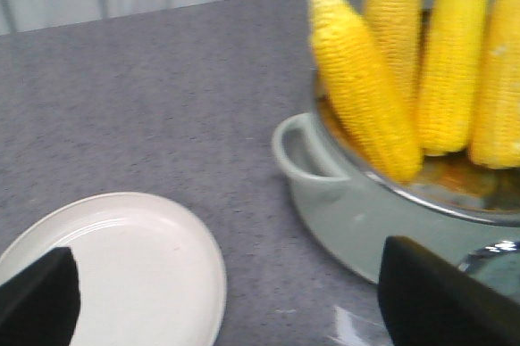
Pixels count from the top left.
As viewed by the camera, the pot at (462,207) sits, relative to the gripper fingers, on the right.
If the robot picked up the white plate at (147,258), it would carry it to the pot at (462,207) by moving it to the right in the frame.
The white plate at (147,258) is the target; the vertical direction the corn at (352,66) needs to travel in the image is down.
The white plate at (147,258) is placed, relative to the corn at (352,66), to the left in this shot.
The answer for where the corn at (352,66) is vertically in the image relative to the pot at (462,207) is up.
